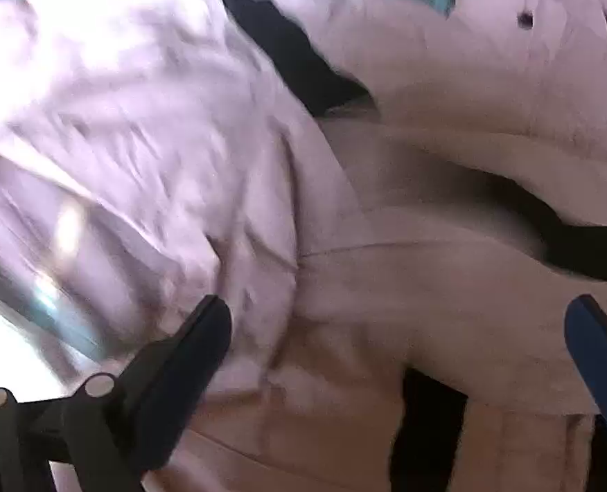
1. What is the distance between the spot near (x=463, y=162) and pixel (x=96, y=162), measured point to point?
Around 24.5 cm
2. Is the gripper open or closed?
The gripper is open, with its fingers spread wide apart.
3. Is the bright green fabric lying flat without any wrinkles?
The fabric isn't bright green or smooth; it is pinkish and has visible folds and wrinkles.
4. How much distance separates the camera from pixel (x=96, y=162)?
Around 19.4 cm
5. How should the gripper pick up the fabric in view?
Pinch a raised fold of the fabric between the fingers and lift it slowly so it doesn't snag.
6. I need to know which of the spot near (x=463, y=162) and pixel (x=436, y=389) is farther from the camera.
The spot near (x=463, y=162)
